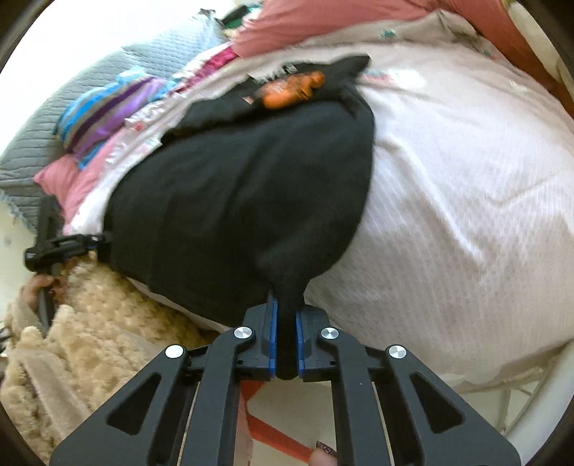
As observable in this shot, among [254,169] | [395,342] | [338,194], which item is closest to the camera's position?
[395,342]

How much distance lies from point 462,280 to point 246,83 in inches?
20.17

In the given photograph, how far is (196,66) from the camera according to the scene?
84.0 cm

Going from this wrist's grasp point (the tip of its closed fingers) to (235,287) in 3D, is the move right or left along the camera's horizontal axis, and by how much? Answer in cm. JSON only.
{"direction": "left", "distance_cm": 3.6}

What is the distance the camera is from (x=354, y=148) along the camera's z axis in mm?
141

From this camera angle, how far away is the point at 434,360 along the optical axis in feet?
0.288

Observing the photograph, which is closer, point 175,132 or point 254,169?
point 254,169

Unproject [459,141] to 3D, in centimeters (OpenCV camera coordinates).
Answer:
(13.4, -7.2, 11.9)

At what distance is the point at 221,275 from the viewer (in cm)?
15.5

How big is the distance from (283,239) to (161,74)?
152.6 centimetres

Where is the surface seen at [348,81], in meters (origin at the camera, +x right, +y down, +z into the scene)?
(0.079, -0.195, 0.221)

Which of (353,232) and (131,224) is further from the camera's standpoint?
(131,224)

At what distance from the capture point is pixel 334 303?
0.396 ft

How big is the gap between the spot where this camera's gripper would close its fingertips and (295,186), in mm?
70

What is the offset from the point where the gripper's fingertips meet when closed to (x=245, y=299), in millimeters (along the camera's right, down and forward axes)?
(-29, 8, 18)

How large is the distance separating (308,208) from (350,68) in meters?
0.271

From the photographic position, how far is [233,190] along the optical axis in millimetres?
167

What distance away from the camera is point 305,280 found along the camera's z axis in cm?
11.6

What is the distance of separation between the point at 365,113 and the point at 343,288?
152 mm

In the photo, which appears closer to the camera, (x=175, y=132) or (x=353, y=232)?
(x=353, y=232)

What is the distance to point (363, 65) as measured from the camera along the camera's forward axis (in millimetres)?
252

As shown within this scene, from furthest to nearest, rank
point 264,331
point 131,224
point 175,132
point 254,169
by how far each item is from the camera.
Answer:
1. point 175,132
2. point 131,224
3. point 254,169
4. point 264,331

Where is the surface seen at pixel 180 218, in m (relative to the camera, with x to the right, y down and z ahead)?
(-0.098, -0.016, 0.189)

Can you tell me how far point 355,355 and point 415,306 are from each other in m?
0.060

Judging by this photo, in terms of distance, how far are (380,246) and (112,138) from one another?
0.998 meters

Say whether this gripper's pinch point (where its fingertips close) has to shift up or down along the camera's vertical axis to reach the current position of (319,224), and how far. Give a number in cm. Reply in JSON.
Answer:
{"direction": "up", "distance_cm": 4.2}

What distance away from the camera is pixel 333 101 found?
8.36 inches
